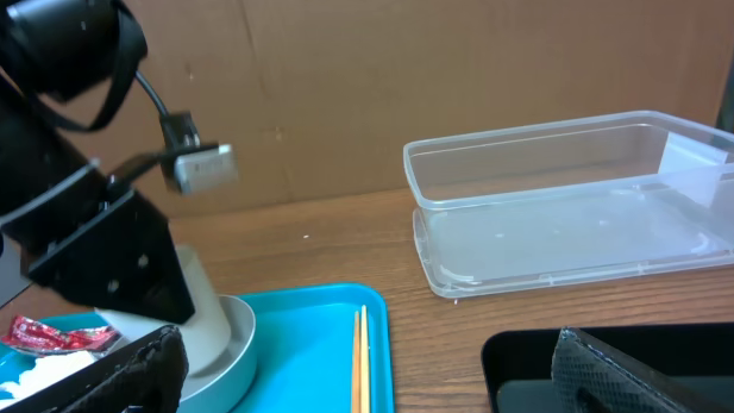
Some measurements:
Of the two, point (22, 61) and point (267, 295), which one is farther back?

point (267, 295)

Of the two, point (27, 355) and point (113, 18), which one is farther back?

point (27, 355)

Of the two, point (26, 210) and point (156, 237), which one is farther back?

point (156, 237)

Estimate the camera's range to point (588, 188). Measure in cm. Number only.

32.4

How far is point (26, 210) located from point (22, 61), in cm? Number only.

7.6

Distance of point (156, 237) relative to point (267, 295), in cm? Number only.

18.2

